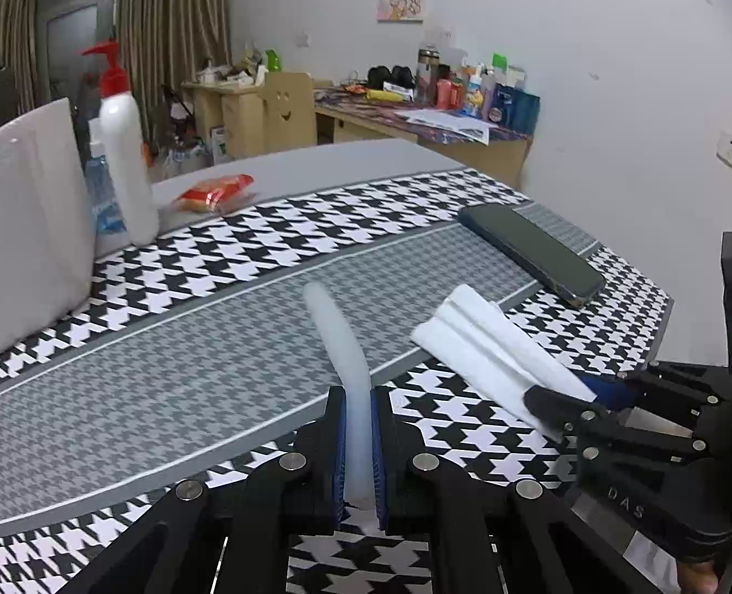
Order the spot at (416, 466) and the spot at (153, 58) by distance to the camera: which is closest?
spot at (416, 466)
How far does the spot at (371, 42) sit from the spot at (548, 401), in centimeters? Digits only.
174.9
camera to the spot at (548, 401) distance pls
Use centimeters. Digits only.
15.5
From the camera, how far is the spot at (371, 42), in centimeters? Digits only.
131.3
